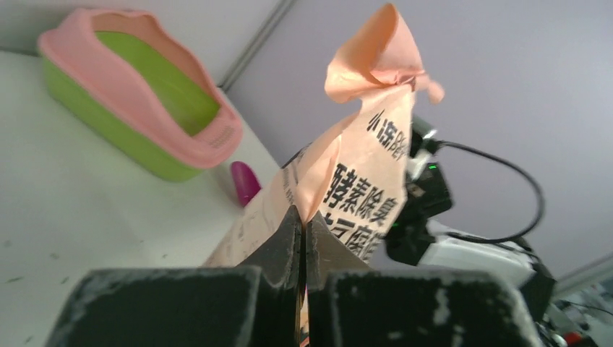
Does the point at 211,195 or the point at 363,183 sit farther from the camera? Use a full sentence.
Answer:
Comparing the point at 211,195 with the point at 363,183, the object at greater depth is the point at 211,195.
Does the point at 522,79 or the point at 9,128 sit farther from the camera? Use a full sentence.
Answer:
Comparing the point at 522,79 with the point at 9,128, the object at greater depth is the point at 522,79.
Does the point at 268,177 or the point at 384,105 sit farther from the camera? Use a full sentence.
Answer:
Comparing the point at 268,177 with the point at 384,105, the object at greater depth is the point at 268,177.
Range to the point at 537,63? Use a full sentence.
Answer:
Seen from the camera, the point at 537,63 lies at a depth of 68.3 cm.
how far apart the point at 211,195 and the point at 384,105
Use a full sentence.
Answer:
A straight line from the point at 211,195 to the point at 384,105 would be 58.3 cm long.
